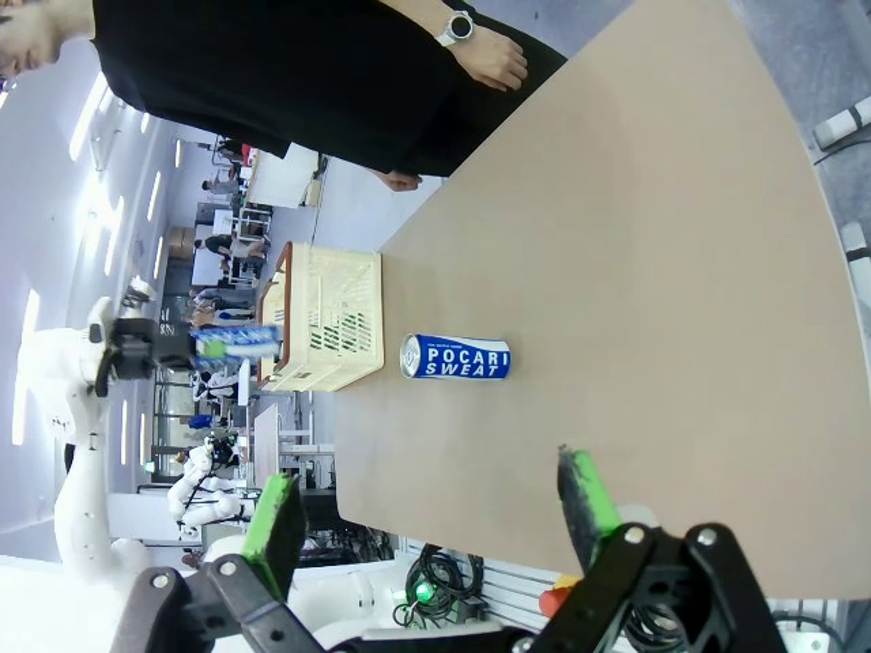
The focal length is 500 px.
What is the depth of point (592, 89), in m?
0.50
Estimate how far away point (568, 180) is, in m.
0.55
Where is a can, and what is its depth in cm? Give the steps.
Pixel: (456, 357)
Edge pixels: (455, 338), (455, 378)
Apparent span = 378 - 338 = 40 px
True span ~ 4.9 cm
Depth = focal length * true span / apparent span = 500 * 4.9 / 40 = 61.2 cm
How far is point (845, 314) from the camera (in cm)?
26.7
